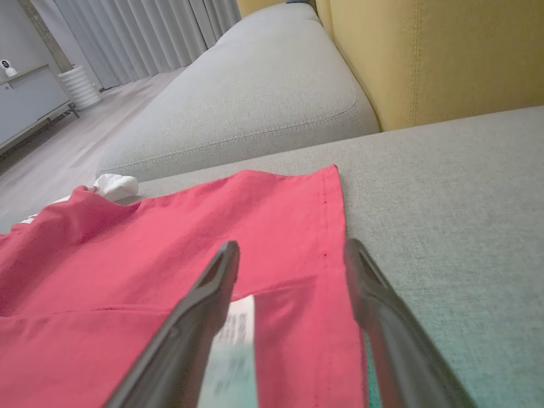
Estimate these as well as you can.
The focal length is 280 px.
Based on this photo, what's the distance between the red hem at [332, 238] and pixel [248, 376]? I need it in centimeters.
The distance is about 8.9 centimeters.

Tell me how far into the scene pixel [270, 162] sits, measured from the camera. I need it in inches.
11.7 inches or so.

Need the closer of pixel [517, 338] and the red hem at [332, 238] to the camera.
The nearer one is pixel [517, 338].

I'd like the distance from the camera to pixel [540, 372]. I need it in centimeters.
Looks like 9.4 centimeters.

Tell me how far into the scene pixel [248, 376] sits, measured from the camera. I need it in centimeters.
Its depth is about 11.3 centimeters.

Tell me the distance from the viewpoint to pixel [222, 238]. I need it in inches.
Estimated at 7.9 inches.

